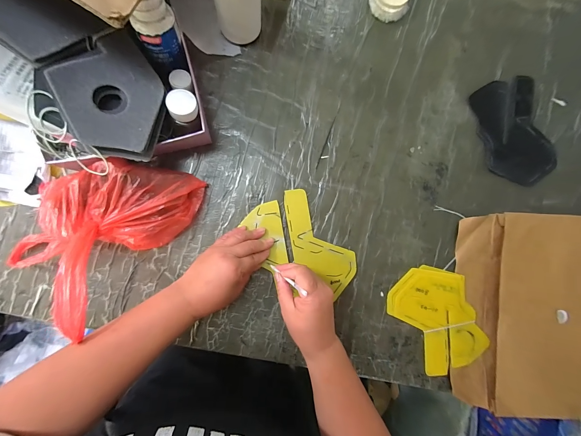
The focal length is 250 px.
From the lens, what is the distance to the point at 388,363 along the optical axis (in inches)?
16.83

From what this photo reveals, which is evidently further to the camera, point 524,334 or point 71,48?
point 524,334

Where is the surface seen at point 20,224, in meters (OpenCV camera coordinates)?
(-0.392, 0.010, 0.359)

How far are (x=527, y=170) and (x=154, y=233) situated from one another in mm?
627

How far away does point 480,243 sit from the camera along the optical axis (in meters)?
0.436

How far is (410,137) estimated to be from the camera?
0.425 metres

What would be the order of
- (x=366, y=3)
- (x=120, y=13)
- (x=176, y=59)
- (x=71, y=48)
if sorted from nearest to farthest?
(x=120, y=13)
(x=71, y=48)
(x=176, y=59)
(x=366, y=3)

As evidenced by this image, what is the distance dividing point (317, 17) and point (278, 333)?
0.520m

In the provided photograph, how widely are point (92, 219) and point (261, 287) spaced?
0.816 feet

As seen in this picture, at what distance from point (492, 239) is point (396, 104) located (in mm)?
290

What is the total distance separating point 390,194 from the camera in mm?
425

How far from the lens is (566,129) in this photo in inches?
17.44

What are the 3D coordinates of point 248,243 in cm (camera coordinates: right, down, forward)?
(-6.1, 3.7, 35.5)

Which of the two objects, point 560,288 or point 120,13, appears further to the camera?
point 560,288

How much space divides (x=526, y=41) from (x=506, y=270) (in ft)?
1.305

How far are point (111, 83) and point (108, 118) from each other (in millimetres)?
45

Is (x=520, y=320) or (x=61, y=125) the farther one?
(x=520, y=320)

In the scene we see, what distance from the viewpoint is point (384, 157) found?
1.386 ft

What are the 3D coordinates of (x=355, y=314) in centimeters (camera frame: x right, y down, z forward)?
(11.1, 16.4, 42.0)

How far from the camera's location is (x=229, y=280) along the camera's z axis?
324 millimetres

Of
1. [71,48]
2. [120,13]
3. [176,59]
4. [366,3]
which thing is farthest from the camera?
[366,3]

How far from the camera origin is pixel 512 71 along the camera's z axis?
430 mm

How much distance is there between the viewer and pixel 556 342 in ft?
1.396
